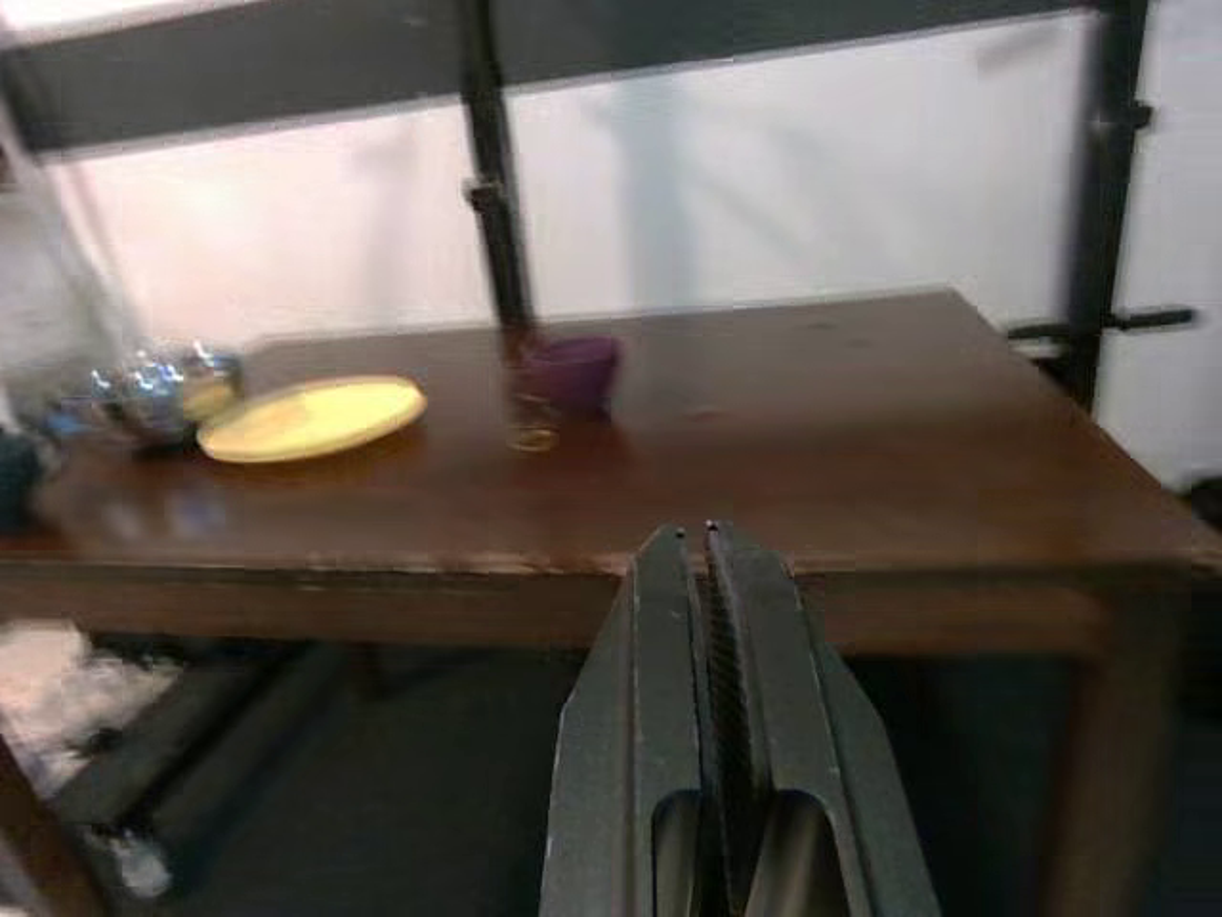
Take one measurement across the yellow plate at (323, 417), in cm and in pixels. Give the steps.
Real span: about 20.2 cm
Edge pixels: (200, 442), (425, 397)
Span in pixels = sqrt((425 - 200)^2 + (442 - 397)^2) = 229 px
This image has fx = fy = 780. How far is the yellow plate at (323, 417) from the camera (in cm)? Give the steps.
Distance from the camera = focal length * real span / span in pixels = 780 * 20.2 / 229 = 68.8 cm
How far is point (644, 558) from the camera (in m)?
0.094
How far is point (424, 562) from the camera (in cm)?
47.4
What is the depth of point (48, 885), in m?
0.745
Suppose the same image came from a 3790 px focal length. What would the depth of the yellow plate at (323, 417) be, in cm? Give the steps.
Distance from the camera = focal length * real span / span in pixels = 3790 * 20.2 / 229 = 334.3 cm
